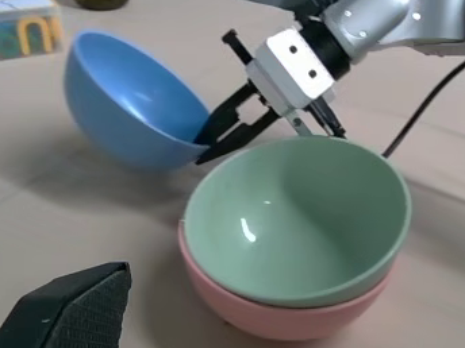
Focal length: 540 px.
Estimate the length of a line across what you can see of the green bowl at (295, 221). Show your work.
Physical span ~ 12.6 cm
Endpoints: (184, 221), (408, 221)
Apparent span = 408 - 184 = 224 px
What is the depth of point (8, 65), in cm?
59.7
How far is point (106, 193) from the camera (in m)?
0.421
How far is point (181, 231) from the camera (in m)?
0.304
